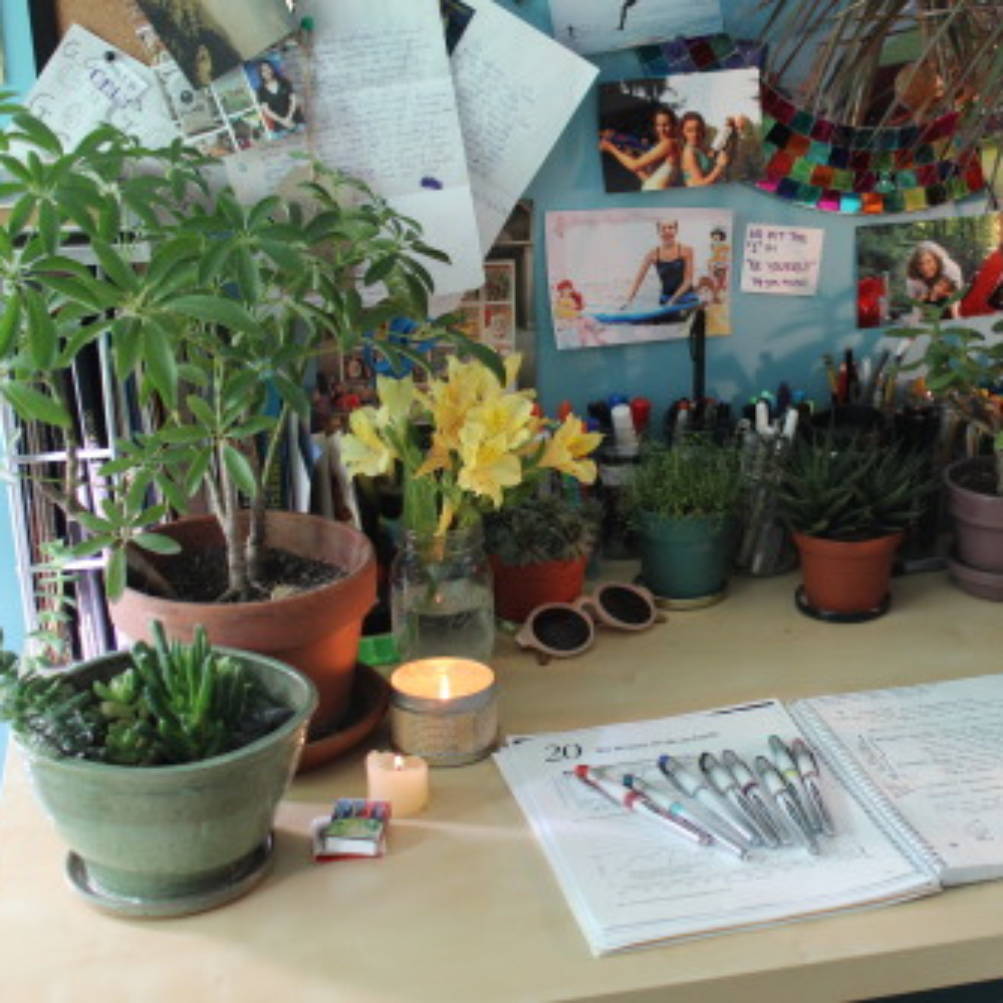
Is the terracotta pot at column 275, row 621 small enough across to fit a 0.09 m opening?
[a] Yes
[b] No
[b]
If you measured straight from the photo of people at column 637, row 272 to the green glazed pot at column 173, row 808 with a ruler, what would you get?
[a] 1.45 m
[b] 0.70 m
[b]
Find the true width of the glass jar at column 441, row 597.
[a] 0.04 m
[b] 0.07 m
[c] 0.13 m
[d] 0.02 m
[b]
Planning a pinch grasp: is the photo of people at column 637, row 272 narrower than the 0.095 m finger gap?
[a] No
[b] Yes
[a]
